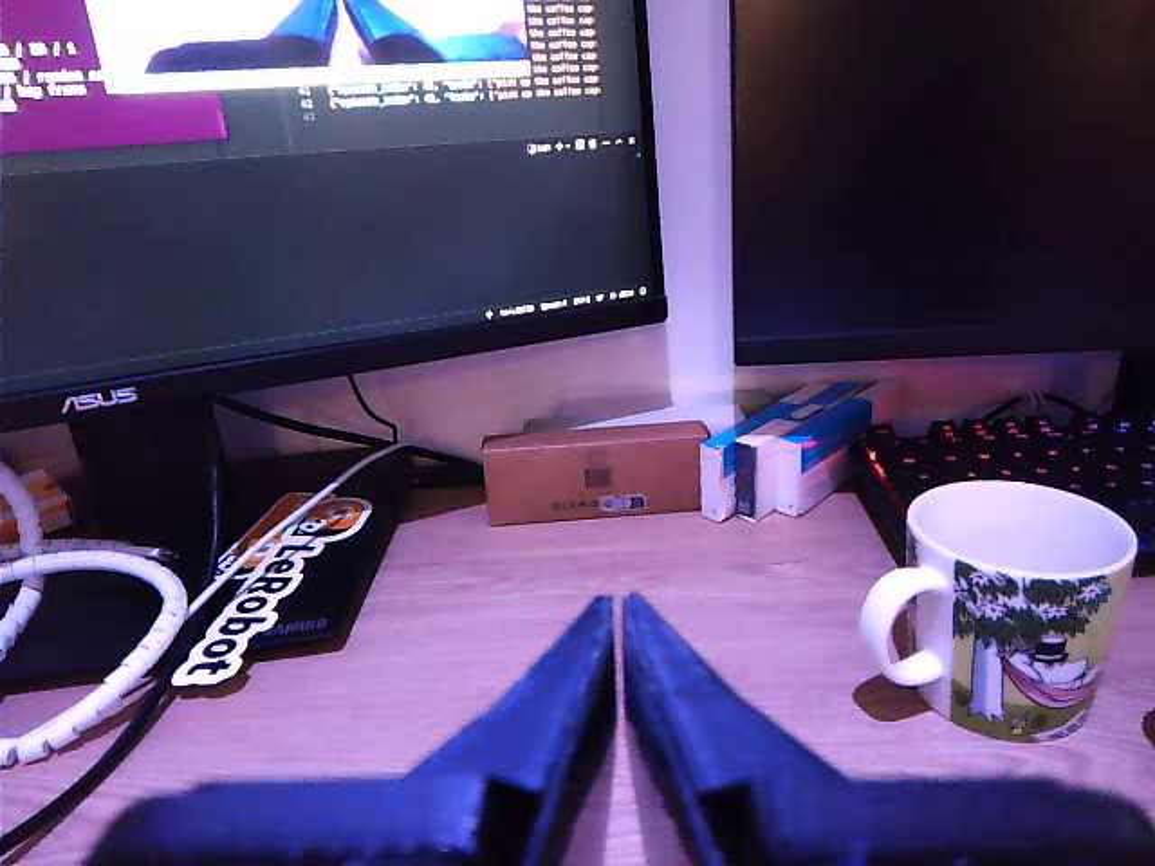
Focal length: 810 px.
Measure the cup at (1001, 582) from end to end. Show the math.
Real size ≈ 10.5 cm
Opposite edges: (955, 721), (1034, 485)
Apparent size = √((1034 - 955)² + (721 - 485)²) = 249 px
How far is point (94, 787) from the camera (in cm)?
34.3
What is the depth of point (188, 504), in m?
0.52
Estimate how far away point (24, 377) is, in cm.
39.5
